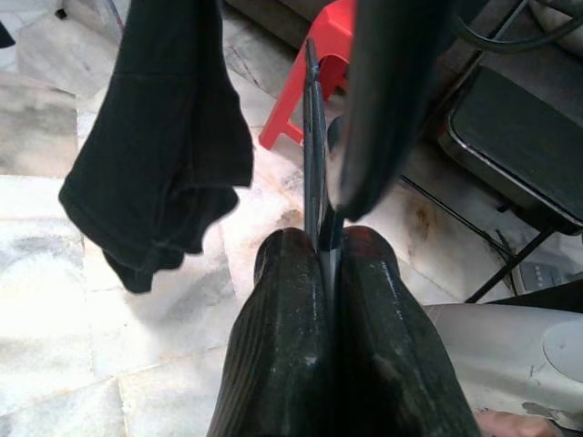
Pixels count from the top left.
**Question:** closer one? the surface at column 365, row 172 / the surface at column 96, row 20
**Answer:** That would be the surface at column 365, row 172.

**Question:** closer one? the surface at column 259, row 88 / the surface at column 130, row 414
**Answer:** That would be the surface at column 130, row 414.

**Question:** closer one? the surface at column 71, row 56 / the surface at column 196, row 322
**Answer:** That would be the surface at column 196, row 322.

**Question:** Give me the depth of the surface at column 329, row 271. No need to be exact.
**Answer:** 76 mm or so.

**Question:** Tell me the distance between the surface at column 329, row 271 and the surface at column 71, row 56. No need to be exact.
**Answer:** approx 1288 mm

